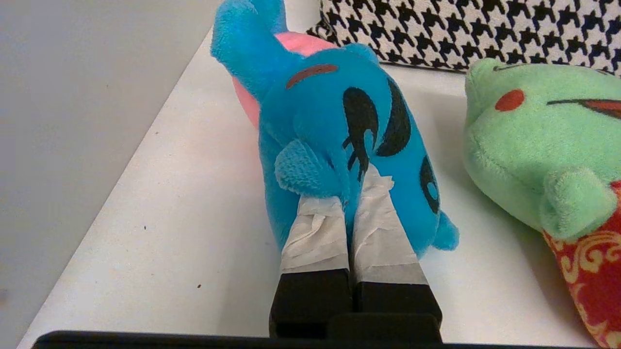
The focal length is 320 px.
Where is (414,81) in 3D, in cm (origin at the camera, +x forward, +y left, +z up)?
(34.0, -11.1, 10.7)

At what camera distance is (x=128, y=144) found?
253 millimetres

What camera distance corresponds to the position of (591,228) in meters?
0.159

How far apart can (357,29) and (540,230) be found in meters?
0.265

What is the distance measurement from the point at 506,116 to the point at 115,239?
25.9cm

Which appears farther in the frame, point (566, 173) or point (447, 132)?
point (447, 132)

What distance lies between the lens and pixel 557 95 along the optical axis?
6.94 inches

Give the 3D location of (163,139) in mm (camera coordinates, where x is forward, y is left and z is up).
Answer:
(274, 130, 36)

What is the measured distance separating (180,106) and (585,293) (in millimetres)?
332

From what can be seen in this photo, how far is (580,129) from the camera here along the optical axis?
0.167 metres

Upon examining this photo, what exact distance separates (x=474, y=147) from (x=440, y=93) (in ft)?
0.484

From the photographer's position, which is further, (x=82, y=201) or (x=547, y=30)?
(x=547, y=30)

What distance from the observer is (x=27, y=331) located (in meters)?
0.171

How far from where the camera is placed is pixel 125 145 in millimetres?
249

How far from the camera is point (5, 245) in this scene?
15.7cm

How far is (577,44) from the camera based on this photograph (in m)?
0.297

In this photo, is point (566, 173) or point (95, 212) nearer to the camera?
point (566, 173)

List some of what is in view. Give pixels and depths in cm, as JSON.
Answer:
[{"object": "red flowered shirt", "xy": [598, 284], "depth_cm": 15.7}, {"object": "black-and-white houndstooth pillow", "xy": [465, 29], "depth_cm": 30.7}]
